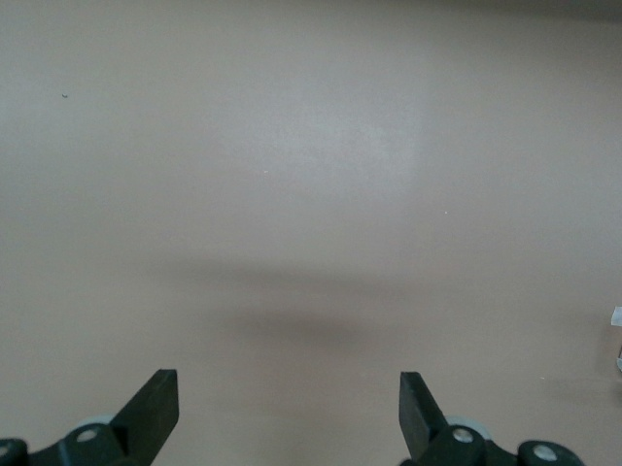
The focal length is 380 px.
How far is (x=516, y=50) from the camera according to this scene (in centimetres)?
52.8

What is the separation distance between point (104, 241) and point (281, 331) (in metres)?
0.30

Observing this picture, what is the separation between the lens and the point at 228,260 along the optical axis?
569 millimetres

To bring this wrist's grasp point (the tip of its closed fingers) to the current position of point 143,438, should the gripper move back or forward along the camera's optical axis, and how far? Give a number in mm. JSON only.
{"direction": "back", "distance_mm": 44}

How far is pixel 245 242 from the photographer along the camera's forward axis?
0.56 metres

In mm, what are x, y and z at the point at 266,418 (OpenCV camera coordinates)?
(-76, 291, 601)

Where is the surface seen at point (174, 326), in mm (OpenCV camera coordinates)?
(-217, 139, 583)

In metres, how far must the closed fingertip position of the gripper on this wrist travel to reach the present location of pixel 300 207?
0.41

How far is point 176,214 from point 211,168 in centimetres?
8.7

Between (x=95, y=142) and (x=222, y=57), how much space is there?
0.730 feet

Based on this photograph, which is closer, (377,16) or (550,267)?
(377,16)

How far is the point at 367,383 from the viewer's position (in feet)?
1.94

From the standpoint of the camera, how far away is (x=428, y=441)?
0.11 metres

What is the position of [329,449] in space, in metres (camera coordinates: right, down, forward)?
(0.026, 0.344, 0.606)

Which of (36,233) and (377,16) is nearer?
(377,16)

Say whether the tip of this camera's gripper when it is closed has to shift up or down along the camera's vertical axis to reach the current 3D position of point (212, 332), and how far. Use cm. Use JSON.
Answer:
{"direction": "down", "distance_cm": 8.6}

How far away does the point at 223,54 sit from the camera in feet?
1.74

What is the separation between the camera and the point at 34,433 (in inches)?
23.81

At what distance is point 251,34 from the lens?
528mm

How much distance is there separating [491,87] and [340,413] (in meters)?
0.54

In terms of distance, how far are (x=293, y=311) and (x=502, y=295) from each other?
12.64 inches

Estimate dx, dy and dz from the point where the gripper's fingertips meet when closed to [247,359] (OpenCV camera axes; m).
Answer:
(-0.094, 0.130, 0.424)

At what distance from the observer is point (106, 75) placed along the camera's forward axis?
53.6 cm

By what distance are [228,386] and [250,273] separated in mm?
188
